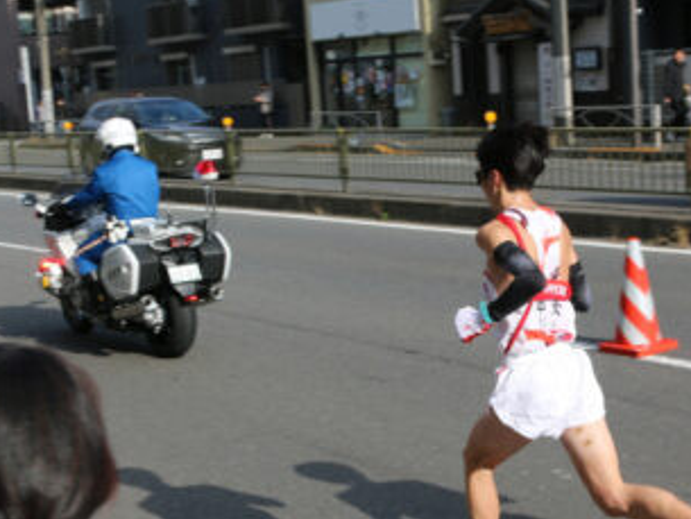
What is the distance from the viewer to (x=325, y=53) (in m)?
42.2

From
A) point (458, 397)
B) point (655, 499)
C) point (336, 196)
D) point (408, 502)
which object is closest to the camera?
point (655, 499)

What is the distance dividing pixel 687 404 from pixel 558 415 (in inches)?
121

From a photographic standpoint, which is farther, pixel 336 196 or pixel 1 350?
pixel 336 196

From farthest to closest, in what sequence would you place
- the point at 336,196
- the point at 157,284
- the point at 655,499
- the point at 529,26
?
the point at 529,26
the point at 336,196
the point at 157,284
the point at 655,499

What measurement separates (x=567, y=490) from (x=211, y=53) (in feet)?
146

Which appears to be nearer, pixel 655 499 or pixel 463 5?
pixel 655 499

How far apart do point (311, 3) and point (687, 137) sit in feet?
97.8

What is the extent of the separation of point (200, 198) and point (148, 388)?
12939mm

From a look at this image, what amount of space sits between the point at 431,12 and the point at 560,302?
3386 cm

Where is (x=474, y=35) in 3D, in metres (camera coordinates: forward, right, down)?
(35.43, 3.48, -6.01)

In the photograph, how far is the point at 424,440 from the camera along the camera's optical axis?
653 centimetres

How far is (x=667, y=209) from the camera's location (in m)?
13.6

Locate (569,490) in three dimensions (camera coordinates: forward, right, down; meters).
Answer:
(5.61, 0.97, 1.00)

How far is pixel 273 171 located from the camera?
1980 cm

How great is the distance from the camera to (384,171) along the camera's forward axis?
672 inches

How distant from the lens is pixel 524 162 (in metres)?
4.18

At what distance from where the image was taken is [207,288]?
894 cm

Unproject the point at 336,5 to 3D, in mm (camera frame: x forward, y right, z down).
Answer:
(40698, -265, -7773)

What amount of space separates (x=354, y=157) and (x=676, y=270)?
274 inches

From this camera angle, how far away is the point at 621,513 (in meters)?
4.02

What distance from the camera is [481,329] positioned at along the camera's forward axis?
160 inches

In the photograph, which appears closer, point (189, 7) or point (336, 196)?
point (336, 196)
